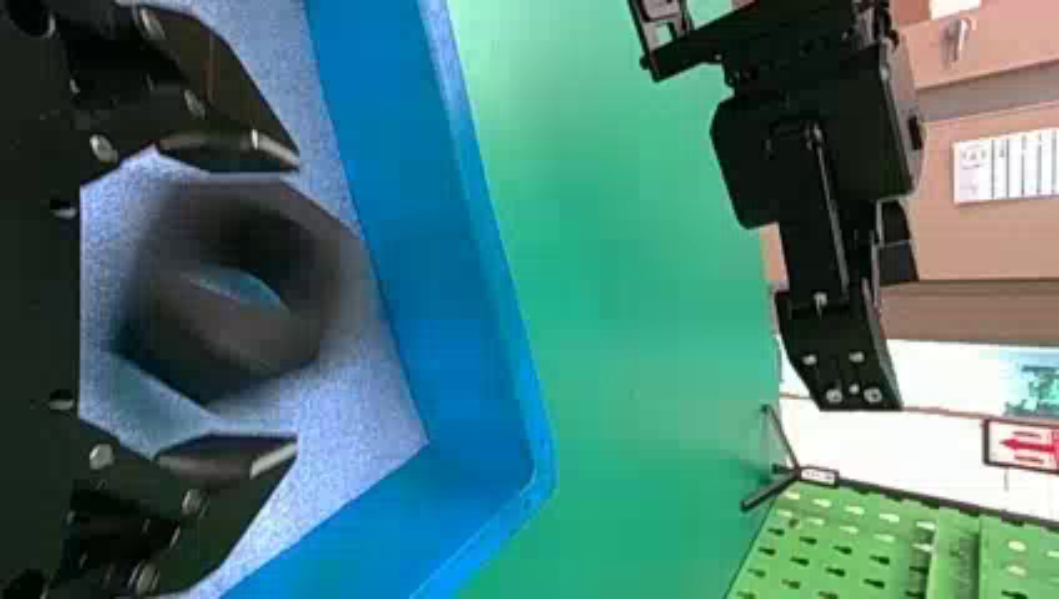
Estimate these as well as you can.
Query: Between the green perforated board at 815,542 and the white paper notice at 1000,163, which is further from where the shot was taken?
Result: the white paper notice
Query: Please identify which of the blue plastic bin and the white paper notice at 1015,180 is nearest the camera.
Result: the blue plastic bin
